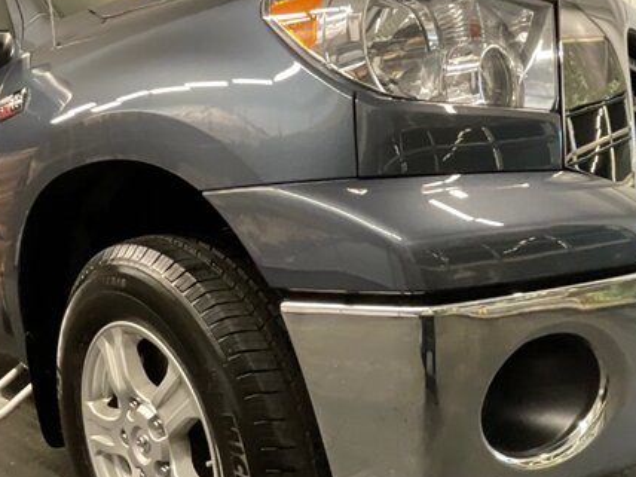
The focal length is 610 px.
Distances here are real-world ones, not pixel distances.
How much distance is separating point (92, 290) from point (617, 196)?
0.87 metres

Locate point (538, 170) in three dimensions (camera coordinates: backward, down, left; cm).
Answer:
(-91, -10, -33)

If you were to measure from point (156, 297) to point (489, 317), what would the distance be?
502 millimetres

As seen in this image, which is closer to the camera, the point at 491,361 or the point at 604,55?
the point at 491,361

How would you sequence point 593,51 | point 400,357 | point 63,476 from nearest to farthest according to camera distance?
point 400,357 → point 593,51 → point 63,476

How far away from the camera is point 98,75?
3.65ft

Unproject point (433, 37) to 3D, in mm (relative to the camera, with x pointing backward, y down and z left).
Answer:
(-895, -295, -169)

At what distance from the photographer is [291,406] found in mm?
828

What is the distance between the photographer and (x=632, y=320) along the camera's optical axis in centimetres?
83

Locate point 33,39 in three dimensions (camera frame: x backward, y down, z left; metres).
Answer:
(-1.45, -0.48, 0.68)

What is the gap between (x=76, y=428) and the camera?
1.19 meters

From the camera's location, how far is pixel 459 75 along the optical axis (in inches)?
35.2

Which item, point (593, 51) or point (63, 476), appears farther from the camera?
point (63, 476)

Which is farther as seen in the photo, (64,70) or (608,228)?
(64,70)

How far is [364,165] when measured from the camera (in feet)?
2.63

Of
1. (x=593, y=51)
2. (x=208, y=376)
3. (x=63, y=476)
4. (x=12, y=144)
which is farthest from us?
(x=63, y=476)

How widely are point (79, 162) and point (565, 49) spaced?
0.87m

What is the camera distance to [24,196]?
129 centimetres

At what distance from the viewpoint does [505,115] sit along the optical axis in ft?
2.93

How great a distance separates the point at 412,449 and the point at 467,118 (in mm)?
456

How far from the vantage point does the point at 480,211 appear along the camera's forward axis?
772 millimetres

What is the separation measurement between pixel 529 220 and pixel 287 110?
0.36 metres

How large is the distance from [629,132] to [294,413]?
2.49ft
